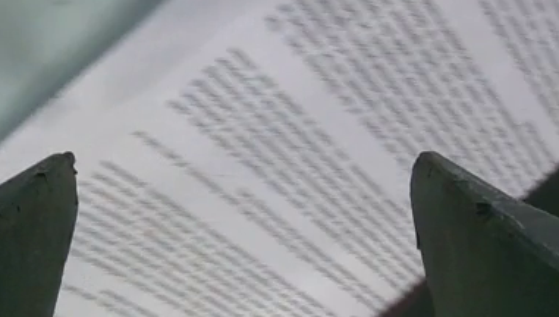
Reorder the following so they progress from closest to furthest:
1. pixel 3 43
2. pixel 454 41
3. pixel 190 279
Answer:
pixel 3 43
pixel 454 41
pixel 190 279

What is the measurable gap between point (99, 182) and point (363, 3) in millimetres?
92

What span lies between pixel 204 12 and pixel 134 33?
1.9cm

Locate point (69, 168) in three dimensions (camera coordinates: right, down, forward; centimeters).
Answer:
(-4.8, 0.2, 14.4)

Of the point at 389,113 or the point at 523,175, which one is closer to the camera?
the point at 389,113

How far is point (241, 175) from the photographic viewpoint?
199 mm

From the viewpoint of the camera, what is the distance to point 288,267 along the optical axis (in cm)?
23.3

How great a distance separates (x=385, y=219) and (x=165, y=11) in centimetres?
11.5

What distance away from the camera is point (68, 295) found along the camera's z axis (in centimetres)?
20.9

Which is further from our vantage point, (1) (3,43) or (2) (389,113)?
(2) (389,113)

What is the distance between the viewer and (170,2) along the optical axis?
0.513 feet

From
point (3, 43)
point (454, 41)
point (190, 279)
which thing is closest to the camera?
point (3, 43)

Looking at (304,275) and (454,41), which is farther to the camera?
(304,275)

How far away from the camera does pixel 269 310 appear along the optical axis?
245 millimetres

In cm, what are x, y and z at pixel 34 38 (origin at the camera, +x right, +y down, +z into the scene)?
(-6.1, -3.0, 15.2)

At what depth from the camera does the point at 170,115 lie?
0.177 m

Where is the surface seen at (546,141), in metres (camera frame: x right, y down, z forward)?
(0.095, -0.007, 0.230)

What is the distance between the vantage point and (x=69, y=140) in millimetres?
173

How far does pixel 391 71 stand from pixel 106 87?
84mm

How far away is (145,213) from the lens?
0.197 m

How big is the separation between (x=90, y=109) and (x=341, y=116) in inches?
2.96

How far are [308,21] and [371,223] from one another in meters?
0.088

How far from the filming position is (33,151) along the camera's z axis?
0.564 feet
